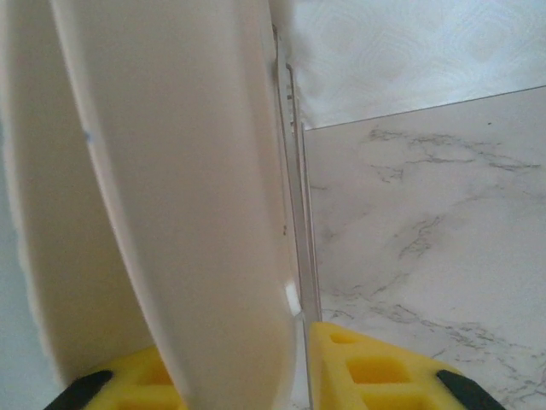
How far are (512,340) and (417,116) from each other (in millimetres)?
184

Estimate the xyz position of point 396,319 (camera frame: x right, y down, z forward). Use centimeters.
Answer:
(7.9, 7.1, 21.5)

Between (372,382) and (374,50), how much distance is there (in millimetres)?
243

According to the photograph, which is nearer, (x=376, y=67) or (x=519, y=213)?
(x=519, y=213)

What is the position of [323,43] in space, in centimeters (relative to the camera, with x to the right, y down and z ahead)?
(3.8, -12.4, 25.1)

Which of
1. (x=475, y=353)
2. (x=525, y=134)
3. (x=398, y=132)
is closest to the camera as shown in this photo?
(x=475, y=353)

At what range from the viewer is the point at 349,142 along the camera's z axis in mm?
303

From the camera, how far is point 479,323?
0.20 metres

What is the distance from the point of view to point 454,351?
0.635 ft

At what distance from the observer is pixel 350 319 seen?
226mm

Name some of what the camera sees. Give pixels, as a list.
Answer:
- pale plate (196, 170)

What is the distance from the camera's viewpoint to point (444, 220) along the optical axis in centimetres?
23.4

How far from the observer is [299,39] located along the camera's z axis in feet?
0.82

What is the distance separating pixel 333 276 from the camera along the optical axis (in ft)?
0.81

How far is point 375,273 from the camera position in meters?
0.23

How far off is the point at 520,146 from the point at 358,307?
164mm

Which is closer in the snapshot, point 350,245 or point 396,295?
point 396,295

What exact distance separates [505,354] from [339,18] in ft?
0.77
